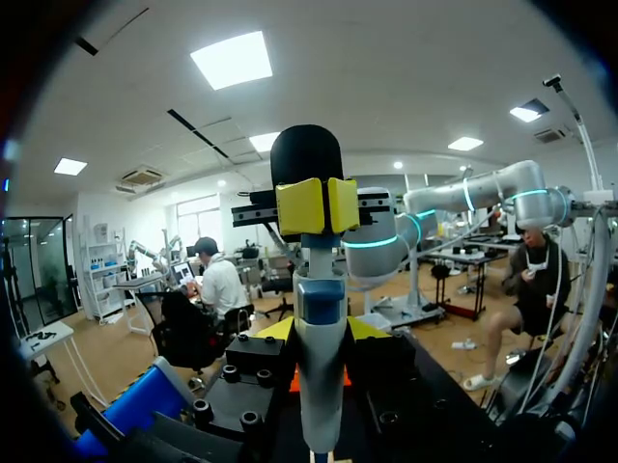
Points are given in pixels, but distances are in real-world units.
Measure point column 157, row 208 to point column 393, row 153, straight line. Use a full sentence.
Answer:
Point column 157, row 208 and point column 393, row 153 sit about 6.25m from each other.
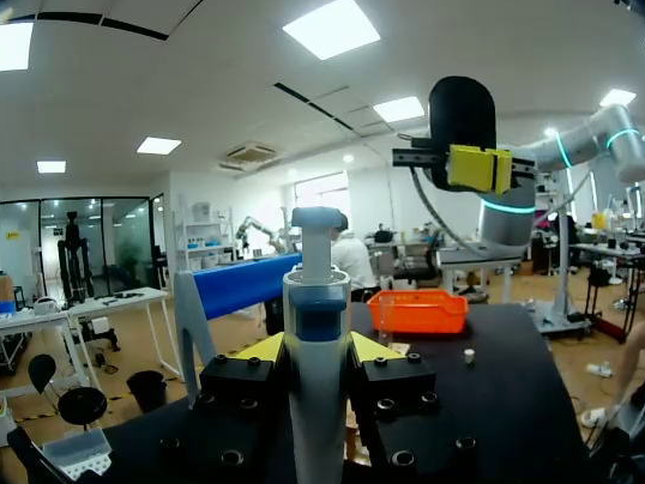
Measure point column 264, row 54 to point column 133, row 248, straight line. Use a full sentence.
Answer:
Point column 264, row 54 and point column 133, row 248 sit about 5.06m from each other.
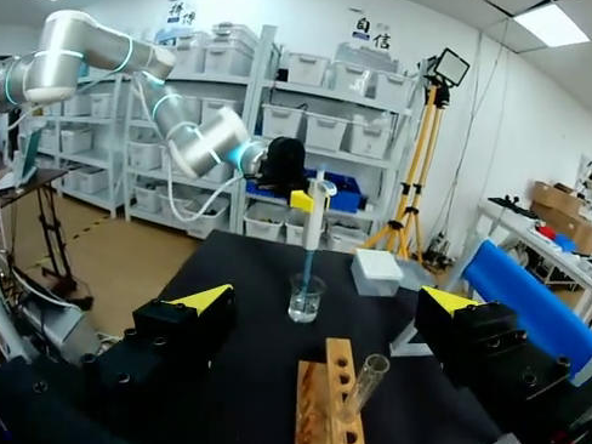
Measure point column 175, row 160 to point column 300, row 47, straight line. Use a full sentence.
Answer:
Point column 175, row 160 and point column 300, row 47 sit about 2.06m from each other.
